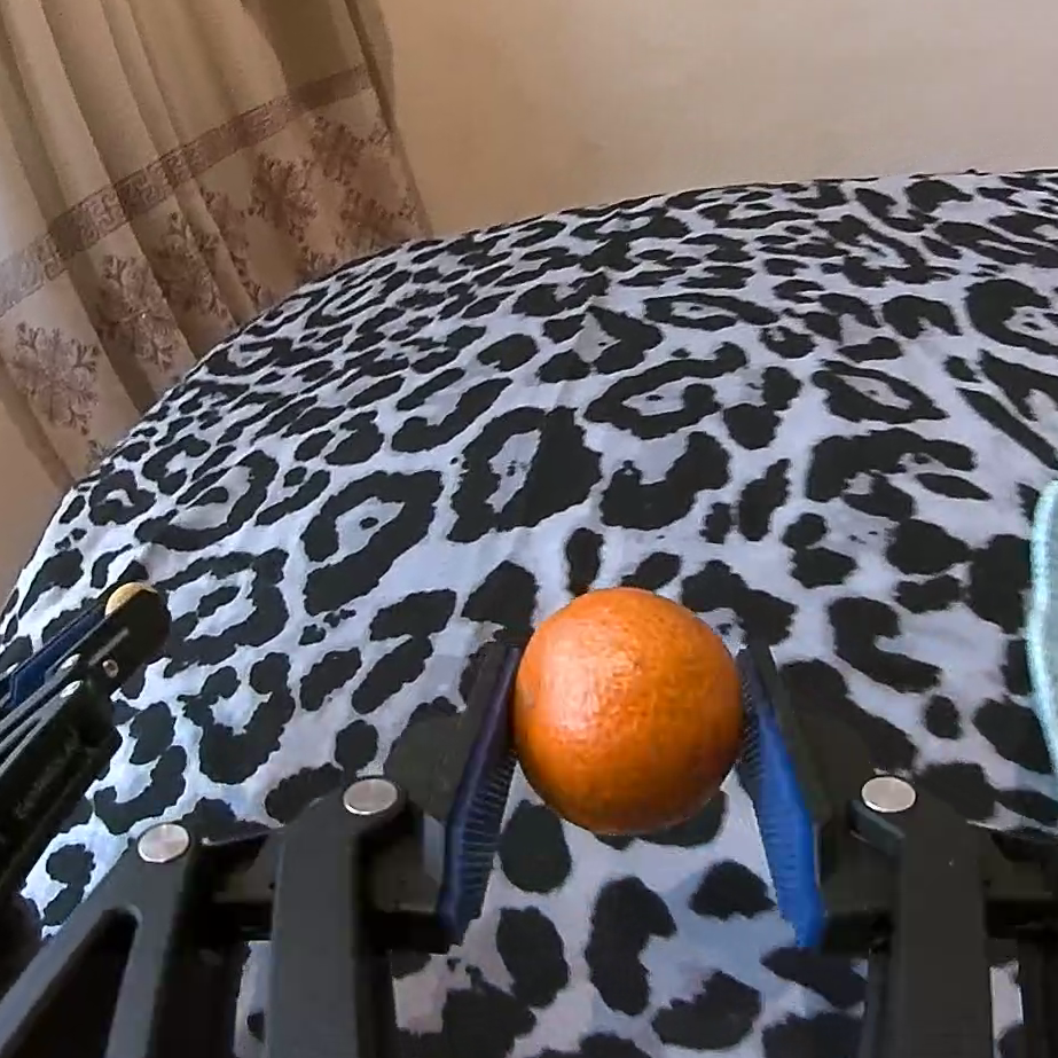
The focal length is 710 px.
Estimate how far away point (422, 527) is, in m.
0.295
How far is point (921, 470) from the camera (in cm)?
25.1
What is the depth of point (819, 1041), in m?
0.127
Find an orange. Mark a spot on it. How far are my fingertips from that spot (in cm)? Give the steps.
Where the fingertips would meet: pixel (627, 683), depth ≈ 12.9 cm
Orange: pixel (627, 686), depth ≈ 9.5 cm
Forward = object depth − fingertip depth = 9.5 − 12.9 = -3.4 cm
Right of the fingertips ≈ 0.0 cm
Down from the fingertips ≈ -0.9 cm
Straight-line distance = √(forward² + right² + down²) = √((-3.4)² + 0.0² + (-0.9)²) = 3.5 cm
